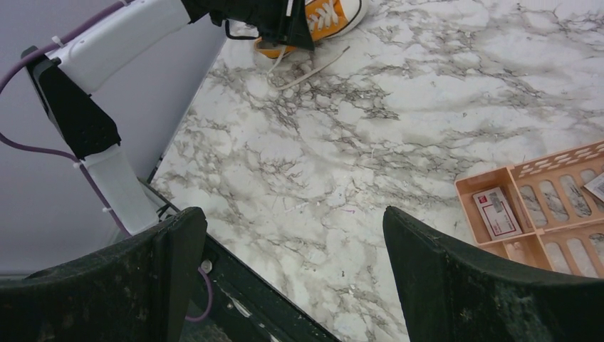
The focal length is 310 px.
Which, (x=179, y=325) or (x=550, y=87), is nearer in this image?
(x=179, y=325)

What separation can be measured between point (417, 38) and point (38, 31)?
729 mm

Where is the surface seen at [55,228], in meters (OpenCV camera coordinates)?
(-0.608, 0.136, 0.747)

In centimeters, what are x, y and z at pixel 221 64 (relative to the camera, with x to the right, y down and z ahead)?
(-22.2, -29.1, 82.7)

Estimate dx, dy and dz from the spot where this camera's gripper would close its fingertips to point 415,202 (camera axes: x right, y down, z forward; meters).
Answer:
(0.186, 0.029, 0.350)

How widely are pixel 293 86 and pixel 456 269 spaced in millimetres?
649

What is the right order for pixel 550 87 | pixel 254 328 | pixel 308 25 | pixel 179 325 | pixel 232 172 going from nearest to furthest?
pixel 179 325 < pixel 550 87 < pixel 254 328 < pixel 308 25 < pixel 232 172

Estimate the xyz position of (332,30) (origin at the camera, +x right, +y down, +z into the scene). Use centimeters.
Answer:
(6.1, -29.6, 64.0)

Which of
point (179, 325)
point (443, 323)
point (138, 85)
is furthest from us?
point (138, 85)

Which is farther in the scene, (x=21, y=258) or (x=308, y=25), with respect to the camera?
(x=21, y=258)

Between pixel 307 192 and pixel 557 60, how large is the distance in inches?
17.65

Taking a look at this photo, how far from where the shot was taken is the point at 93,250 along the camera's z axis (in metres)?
0.843

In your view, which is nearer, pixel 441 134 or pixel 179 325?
pixel 179 325

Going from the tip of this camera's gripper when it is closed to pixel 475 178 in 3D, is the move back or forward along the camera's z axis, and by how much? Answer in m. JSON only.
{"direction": "forward", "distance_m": 0.248}

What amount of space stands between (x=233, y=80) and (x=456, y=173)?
565 mm

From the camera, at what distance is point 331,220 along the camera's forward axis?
22.01 inches

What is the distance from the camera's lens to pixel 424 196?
1.625ft

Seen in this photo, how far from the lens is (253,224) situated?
63.8 cm

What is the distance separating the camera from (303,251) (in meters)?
0.569

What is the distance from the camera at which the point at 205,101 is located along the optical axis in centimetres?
81.7

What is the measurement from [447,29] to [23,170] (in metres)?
0.904

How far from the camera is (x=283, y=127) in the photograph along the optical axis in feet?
2.194

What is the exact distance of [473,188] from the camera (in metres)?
0.435

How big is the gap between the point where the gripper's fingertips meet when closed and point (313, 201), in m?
0.440

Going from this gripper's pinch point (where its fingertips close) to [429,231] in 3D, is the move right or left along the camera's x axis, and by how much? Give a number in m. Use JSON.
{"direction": "right", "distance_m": 0.048}

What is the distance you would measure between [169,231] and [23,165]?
0.778 metres

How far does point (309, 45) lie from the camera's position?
62.0 cm
